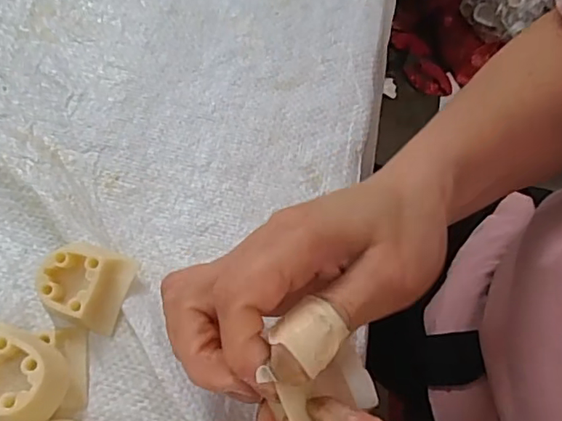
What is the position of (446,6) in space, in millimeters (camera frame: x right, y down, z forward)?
(395, -491, 1298)

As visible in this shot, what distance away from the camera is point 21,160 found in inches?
11.54

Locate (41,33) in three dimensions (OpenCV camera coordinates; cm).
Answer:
(-15.8, -11.6, 34.8)

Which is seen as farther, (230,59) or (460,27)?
(460,27)

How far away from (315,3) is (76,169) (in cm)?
20.0

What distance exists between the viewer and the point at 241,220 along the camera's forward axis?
0.963ft

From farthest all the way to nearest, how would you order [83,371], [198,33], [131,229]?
[198,33]
[131,229]
[83,371]

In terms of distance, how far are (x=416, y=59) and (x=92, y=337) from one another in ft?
4.172

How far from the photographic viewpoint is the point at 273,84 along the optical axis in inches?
13.41

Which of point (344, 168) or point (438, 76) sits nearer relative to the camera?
point (344, 168)

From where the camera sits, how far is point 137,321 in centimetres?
25.7

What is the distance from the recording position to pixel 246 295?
17.6 centimetres

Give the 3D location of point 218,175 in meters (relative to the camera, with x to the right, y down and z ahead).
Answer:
(-0.036, -0.020, 0.306)

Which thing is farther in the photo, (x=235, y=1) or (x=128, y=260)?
(x=235, y=1)

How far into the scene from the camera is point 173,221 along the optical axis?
29.3cm

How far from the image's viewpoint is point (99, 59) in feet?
1.118

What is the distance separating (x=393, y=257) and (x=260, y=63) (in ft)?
0.656

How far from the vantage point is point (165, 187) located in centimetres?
30.2

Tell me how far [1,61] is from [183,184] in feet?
0.483

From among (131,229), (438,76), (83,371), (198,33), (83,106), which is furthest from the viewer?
(438,76)

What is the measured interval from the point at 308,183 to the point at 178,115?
9.1 cm

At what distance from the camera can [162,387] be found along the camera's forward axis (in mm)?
242
